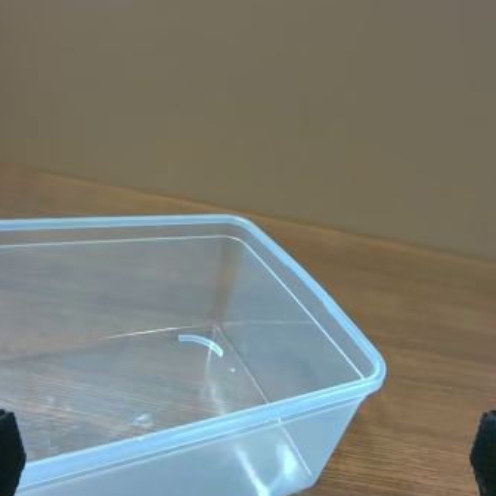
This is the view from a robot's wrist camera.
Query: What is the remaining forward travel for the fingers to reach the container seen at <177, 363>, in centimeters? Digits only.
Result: 22.0
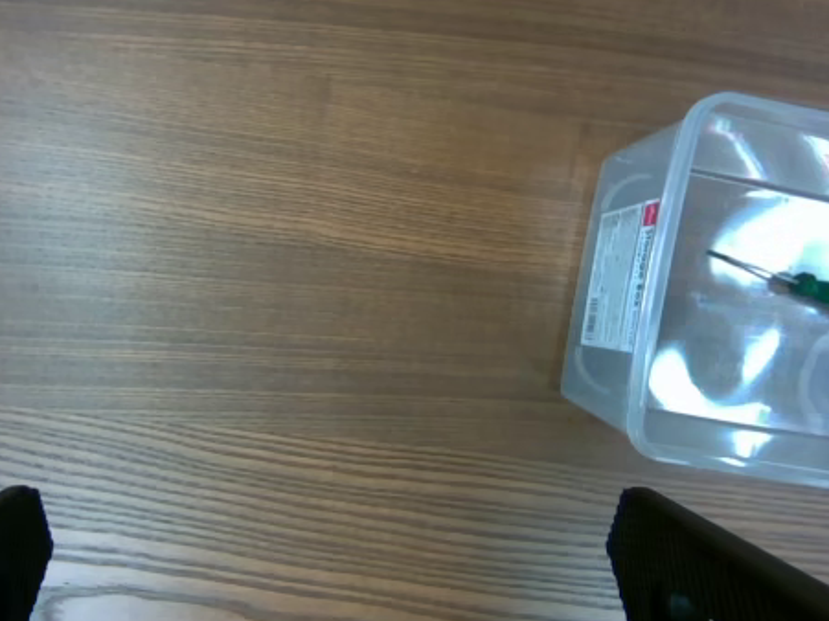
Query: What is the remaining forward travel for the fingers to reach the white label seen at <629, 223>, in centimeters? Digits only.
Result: 24.9
